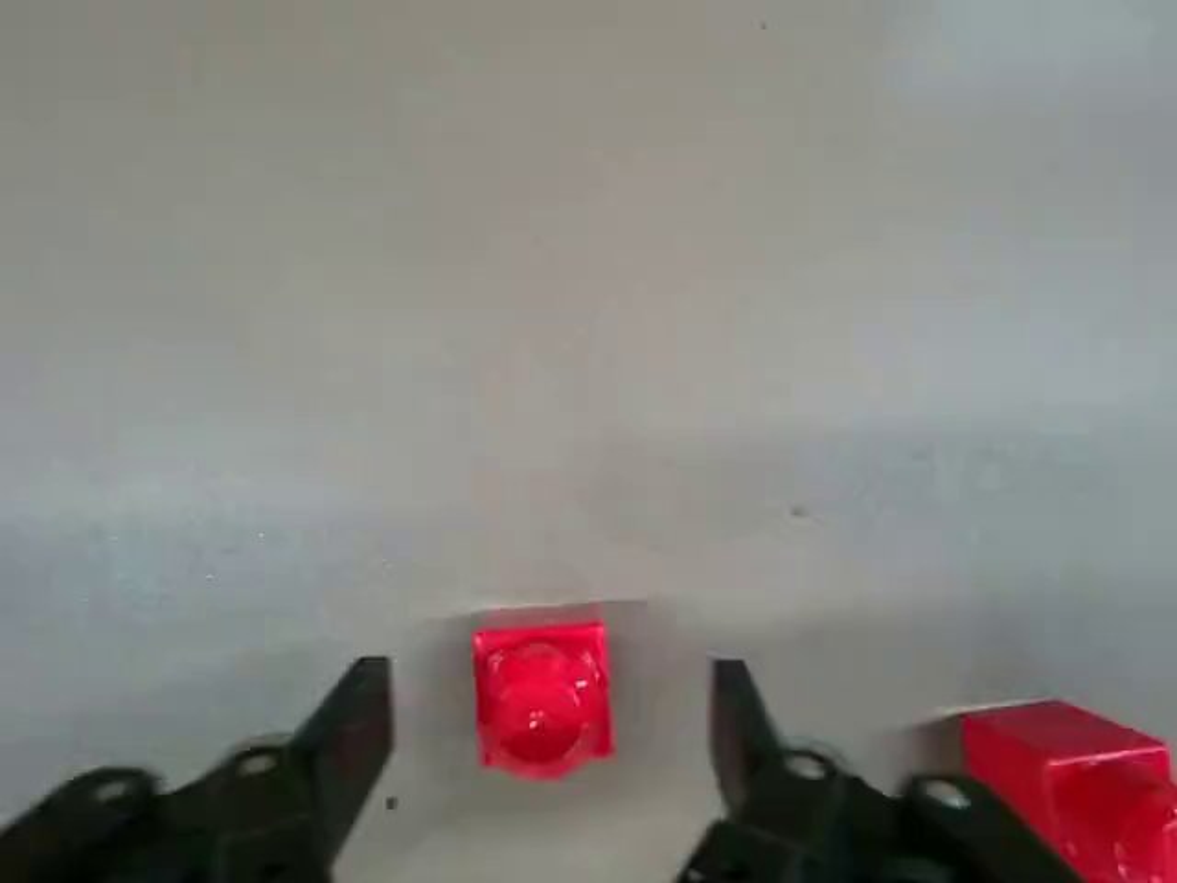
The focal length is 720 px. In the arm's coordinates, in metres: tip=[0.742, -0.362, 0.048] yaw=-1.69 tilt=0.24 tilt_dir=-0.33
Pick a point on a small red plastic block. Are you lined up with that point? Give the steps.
Small red plastic block: pixel (541, 683)
Going straight down, the gripper lands at: (554, 679)
Offset right in the image ≈ -0.003 m
Offset up in the image ≈ -0.001 m
Image right, in the arm's axes = (cos(yaw), sin(yaw)) = (cos(-1.69), sin(-1.69)) = (-0.119, -0.993)
Image up, in the arm's axes = (-sin(yaw), cos(yaw)) = (0.993, -0.119)
Move = offset right × image right + offset up × image up = -0.003 × (-0.119, -0.993) + (-0.001) × (0.993, -0.119) = (-0.001, 0.003) m
New position = tip + move = (0.742, -0.362) + (-0.001, 0.003) = (0.741, -0.359) m
Distance to move = √((-0.001)² + 0.003²) = 0.003 m
Lined up (within 0.02 m)? 0.003 < 0.02, so yes
